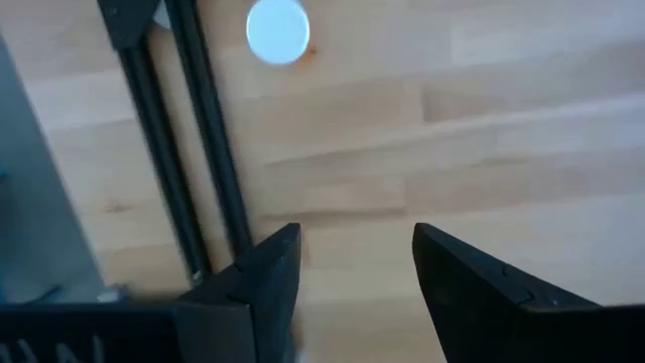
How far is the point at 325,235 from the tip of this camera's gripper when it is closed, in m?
0.243

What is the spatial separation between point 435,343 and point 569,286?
159 millimetres

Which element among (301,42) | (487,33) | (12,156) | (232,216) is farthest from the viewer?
(12,156)

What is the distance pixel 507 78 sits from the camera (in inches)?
11.30

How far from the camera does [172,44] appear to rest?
0.943 feet

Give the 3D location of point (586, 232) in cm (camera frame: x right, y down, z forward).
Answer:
(26.5, 4.9, 32.9)

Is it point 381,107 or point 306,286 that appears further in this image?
point 306,286

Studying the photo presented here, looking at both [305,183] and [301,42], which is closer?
[301,42]

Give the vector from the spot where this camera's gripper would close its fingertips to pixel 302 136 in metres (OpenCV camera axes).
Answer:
(-0.032, -0.065, 0.207)

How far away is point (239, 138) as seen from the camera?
1.052 feet

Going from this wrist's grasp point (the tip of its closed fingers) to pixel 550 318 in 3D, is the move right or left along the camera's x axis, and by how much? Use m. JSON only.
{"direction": "right", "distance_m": 0.024}

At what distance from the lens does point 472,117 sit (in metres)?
0.300

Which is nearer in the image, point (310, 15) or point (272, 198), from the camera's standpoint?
point (310, 15)

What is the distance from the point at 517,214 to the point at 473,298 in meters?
0.307

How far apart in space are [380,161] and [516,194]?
13.9 centimetres

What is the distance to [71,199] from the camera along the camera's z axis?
14.00 inches

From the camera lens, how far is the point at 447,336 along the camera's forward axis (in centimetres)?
7.9

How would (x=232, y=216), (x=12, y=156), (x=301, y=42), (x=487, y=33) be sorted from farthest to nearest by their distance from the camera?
(x=12, y=156) > (x=232, y=216) > (x=487, y=33) > (x=301, y=42)

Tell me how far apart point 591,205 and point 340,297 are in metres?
0.275

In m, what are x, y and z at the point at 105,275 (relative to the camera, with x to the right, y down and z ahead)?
(-0.263, 0.109, 0.385)

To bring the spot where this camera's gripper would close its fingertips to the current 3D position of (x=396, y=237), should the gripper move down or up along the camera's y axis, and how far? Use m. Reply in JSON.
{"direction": "down", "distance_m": 0.037}

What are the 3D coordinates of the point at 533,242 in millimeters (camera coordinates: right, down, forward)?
(216, 61, 337)

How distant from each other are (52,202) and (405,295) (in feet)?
5.019

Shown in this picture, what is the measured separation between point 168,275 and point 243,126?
0.659 feet

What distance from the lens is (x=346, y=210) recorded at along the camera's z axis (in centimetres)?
33.9

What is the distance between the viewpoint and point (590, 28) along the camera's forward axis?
0.270 m

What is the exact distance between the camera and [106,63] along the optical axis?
29.9cm
